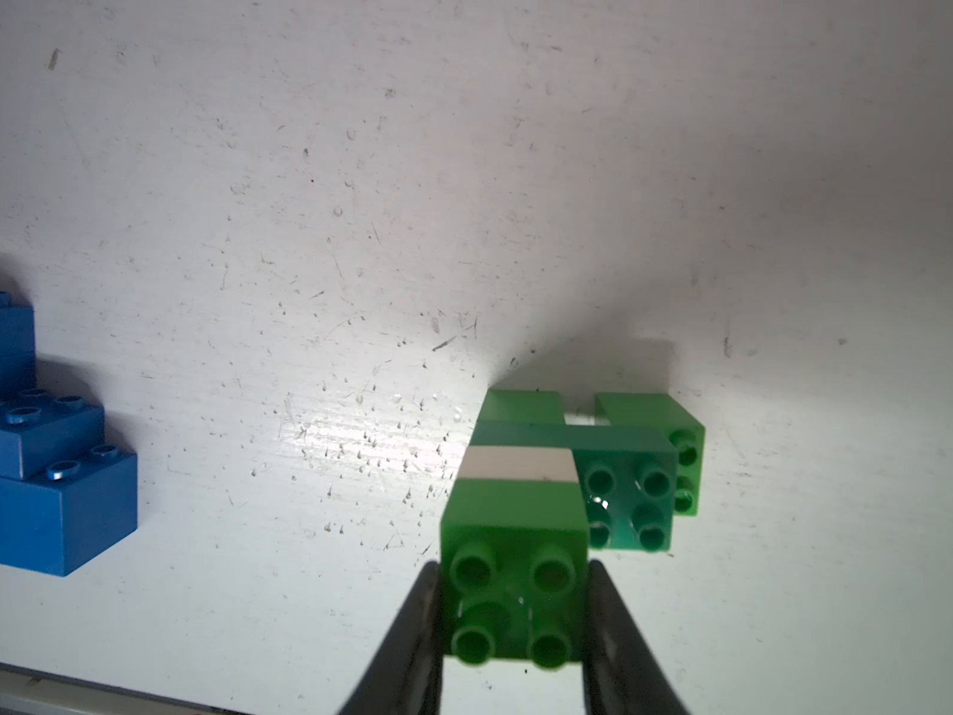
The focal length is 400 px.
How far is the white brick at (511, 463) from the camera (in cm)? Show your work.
Real span ≈ 3.1 cm
Endpoints: (461, 462), (574, 466)
Span in pixels = √((574 - 461)² + (466 - 462)²) = 113 px
Distance = focal length × real span / span in pixels = 400 × 3.1 / 113 = 11.0 cm
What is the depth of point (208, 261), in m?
0.17
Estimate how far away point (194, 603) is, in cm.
20.3
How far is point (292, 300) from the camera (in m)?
0.17
